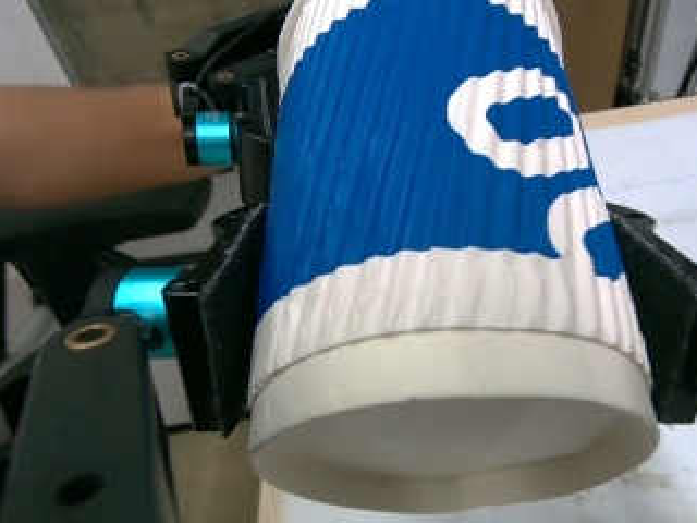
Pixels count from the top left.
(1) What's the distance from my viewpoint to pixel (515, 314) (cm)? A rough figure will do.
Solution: Roughly 6 centimeters.
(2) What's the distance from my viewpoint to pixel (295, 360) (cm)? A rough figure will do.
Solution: Roughly 7 centimeters.
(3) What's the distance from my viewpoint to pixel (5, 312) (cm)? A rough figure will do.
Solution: Roughly 137 centimeters.
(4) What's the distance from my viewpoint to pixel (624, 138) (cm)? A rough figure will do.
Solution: Roughly 49 centimeters.
